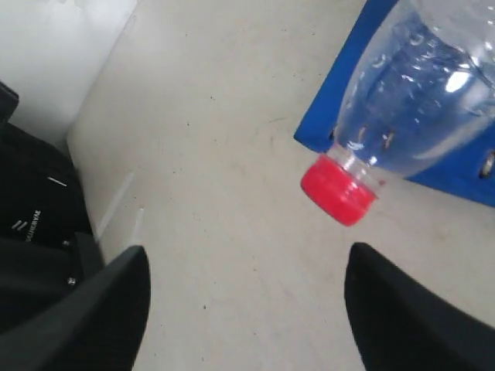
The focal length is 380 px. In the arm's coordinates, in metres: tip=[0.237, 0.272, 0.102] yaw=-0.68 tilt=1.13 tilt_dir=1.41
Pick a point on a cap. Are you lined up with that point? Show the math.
Cap: pixel (337, 189)
Going straight down, the gripper lands at: (410, 321)
Offset right in the image: about 0.009 m, ignoring height (the point only appears left of the landing spot because of the viewpoint)
Offset up in the image: about 0.042 m
Image right, in the arm's axes = (cos(yaw), sin(yaw)) = (cos(-0.68), sin(-0.68)) = (0.778, -0.629)
Image up, in the arm's axes = (-sin(yaw), cos(yaw)) = (0.629, 0.778)
Move = offset right * image right + offset up * image up = 0.009 * (0.778, -0.629) + 0.042 * (0.629, 0.778) = (0.033, 0.027) m
New position = tip + move = (0.237, 0.272) + (0.033, 0.027) = (0.270, 0.299) m
Length of the move = sqrt(0.033^2 + 0.027^2) = 0.043 m
Lined up (within 0.02 m)? 0.043 >= 0.02, so no
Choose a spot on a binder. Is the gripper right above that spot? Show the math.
Binder: pixel (320, 123)
Going straight down, the gripper lands at: (410, 321)
Offset right in the image: about -0.025 m
Offset up in the image: about 0.124 m
Image right, in the arm's axes = (cos(yaw), sin(yaw)) = (cos(-0.68), sin(-0.68)) = (0.778, -0.629)
Image up, in the arm's axes = (-sin(yaw), cos(yaw)) = (0.629, 0.778)
Move = offset right * image right + offset up * image up = -0.025 * (0.778, -0.629) + 0.124 * (0.629, 0.778) = (0.059, 0.112) m
New position = tip + move = (0.237, 0.272) + (0.059, 0.112) = (0.296, 0.384) m
Length of the move = sqrt(0.059^2 + 0.112^2) = 0.127 m
Lined up (within 0.02 m)? 0.127 >= 0.02, so no
